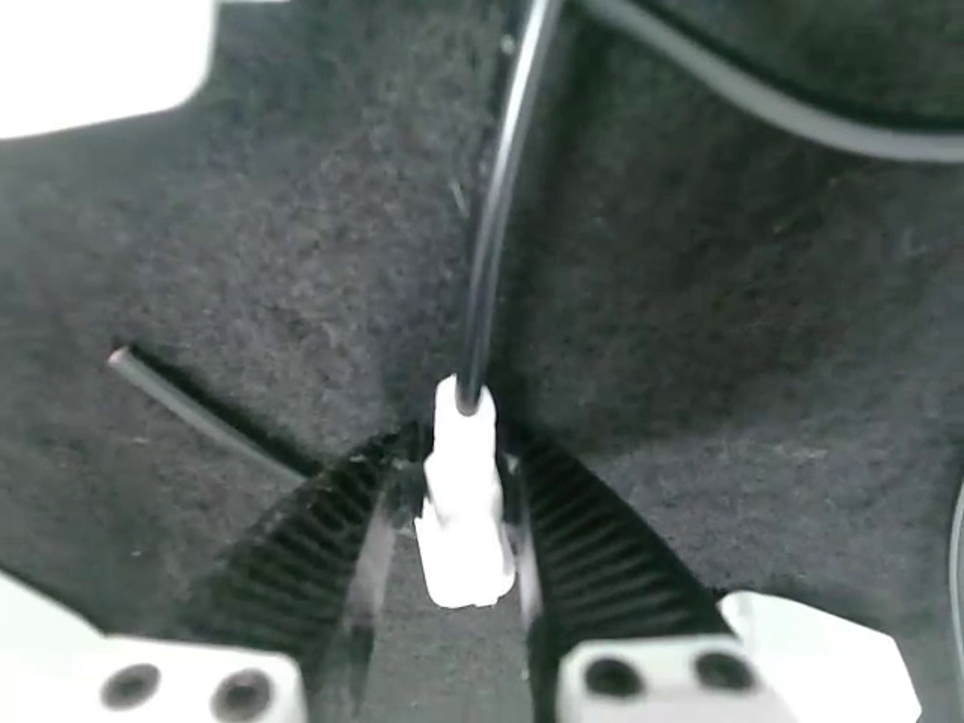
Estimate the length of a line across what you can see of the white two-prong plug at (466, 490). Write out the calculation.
Actual span: about 1.4 cm
Endpoints: (424, 496), (502, 486)
Apparent span = sqrt((502 - 424)^2 + (496 - 486)^2) = 79 px
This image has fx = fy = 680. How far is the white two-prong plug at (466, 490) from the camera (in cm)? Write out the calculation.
Distance = focal length * actual span / apparent span = 680 * 1.4 / 79 = 12.1 cm
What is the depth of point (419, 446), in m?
0.119
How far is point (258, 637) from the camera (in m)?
0.081
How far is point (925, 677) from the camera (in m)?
0.189
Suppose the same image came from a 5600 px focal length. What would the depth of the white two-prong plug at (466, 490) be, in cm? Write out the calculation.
Distance = focal length * actual span / apparent span = 5600 * 1.4 / 79 = 99.2 cm
